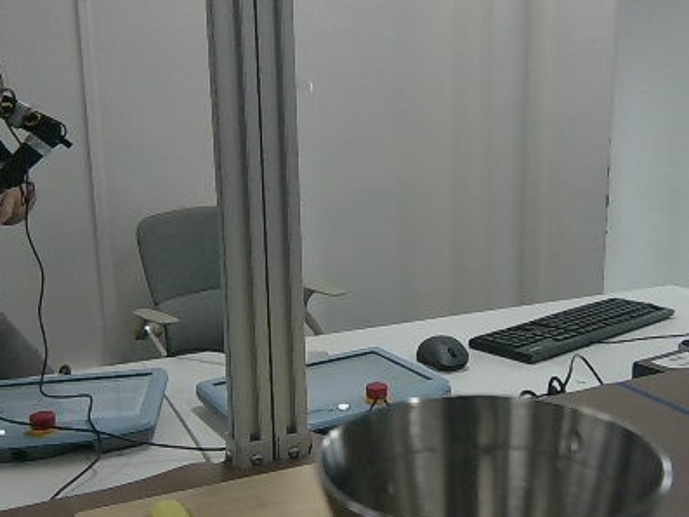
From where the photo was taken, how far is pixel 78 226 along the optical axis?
246.3 cm

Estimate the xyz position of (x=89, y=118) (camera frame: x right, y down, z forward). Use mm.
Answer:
(-734, -402, 2426)

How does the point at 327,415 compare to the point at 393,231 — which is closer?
the point at 327,415

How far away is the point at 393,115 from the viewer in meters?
2.853

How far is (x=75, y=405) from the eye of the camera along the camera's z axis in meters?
1.062

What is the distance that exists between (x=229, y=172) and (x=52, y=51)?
194.7 centimetres

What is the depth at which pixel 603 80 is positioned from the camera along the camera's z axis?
237.1cm

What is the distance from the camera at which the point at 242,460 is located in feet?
2.175

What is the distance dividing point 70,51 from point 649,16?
5.513 feet

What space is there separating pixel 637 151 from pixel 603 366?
1.368 m

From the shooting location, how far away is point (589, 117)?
7.975 feet

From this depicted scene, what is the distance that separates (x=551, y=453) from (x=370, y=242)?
274.0 cm

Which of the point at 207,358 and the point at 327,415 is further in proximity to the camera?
the point at 207,358

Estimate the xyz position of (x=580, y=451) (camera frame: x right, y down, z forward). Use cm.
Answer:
(4.6, 3.8, 15.4)

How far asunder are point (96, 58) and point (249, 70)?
1.947m

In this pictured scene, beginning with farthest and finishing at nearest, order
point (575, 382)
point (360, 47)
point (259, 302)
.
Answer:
1. point (360, 47)
2. point (575, 382)
3. point (259, 302)

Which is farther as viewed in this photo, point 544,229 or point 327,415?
point 544,229

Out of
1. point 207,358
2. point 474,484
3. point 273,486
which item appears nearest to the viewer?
point 474,484

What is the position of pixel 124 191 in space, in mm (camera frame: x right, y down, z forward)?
(-659, -199, 2503)

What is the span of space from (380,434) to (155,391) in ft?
3.258

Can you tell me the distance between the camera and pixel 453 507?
16.3 cm

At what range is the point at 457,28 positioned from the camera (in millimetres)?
2891

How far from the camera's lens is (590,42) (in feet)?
7.858
